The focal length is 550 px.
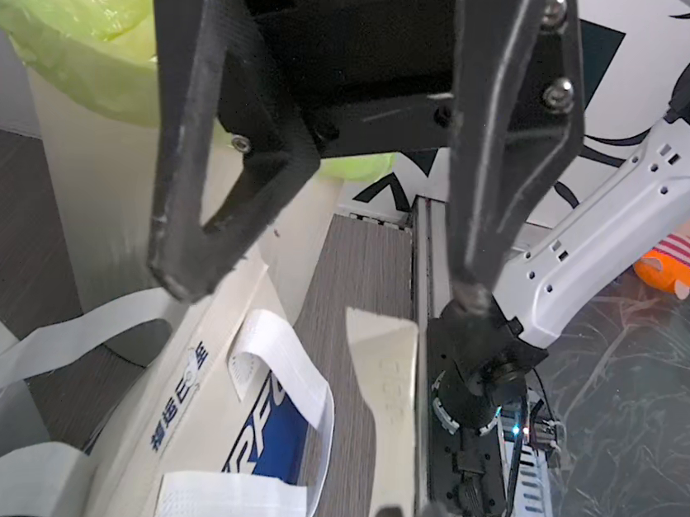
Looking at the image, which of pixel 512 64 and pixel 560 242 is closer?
pixel 512 64

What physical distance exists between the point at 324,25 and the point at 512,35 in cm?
6.3

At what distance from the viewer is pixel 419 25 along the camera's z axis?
0.142m

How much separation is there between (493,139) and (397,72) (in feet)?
0.205

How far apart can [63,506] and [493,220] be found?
195 millimetres

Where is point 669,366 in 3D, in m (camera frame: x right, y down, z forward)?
(0.406, 0.125, 0.657)

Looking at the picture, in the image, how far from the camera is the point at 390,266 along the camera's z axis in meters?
0.692

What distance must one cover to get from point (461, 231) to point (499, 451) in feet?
1.563

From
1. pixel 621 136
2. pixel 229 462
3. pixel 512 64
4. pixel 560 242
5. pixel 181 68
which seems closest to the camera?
pixel 512 64

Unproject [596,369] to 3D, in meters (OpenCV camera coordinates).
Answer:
(0.299, 0.122, 0.632)

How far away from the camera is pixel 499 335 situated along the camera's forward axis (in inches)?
17.29

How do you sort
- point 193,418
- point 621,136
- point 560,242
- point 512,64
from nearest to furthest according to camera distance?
point 512,64 < point 193,418 < point 560,242 < point 621,136

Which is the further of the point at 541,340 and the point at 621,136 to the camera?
the point at 621,136

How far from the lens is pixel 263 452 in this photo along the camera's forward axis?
340 millimetres

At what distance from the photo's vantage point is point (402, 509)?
0.308 feet

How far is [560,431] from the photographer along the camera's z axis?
56.5 centimetres

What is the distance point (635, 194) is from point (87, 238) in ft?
1.366

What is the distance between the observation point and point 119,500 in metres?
0.215

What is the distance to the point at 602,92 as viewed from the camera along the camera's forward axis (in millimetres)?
657

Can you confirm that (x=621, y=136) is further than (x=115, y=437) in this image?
Yes

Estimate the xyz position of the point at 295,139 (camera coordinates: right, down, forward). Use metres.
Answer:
(-0.014, -0.034, 0.169)

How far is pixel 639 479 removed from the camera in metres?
0.544

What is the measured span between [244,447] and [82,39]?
231 millimetres
